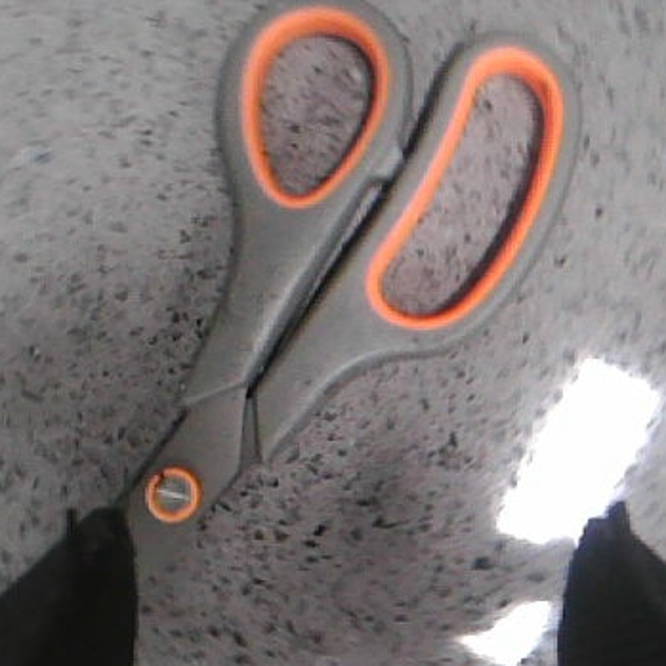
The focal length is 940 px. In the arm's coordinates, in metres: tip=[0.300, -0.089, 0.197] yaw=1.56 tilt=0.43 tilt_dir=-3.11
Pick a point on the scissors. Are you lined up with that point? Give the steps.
Scissors: pixel (308, 313)
Where the gripper would land: (353, 498)
Gap right in the image ≈ -0.010 m
Gap up in the image ≈ 0.039 m
Image right, in the arm's axes = (cos(yaw), sin(yaw)) = (cos(1.56), sin(1.56)) = (0.011, 1.000)
Image up, in the arm's axes = (-sin(yaw), cos(yaw)) = (-1.000, 0.011)
Move = gap right × image right + gap up × image up = -0.010 × (0.011, 1.000) + 0.039 × (-1.000, 0.011) = (-0.039, -0.010) m
New position = tip + move = (0.300, -0.089) + (-0.039, -0.010) = (0.261, -0.099) m
Length of the move = √((-0.039)² + (-0.010)²) = 0.040 m
Lined up (within 0.02 m)? 0.040 ≥ 0.02, so no
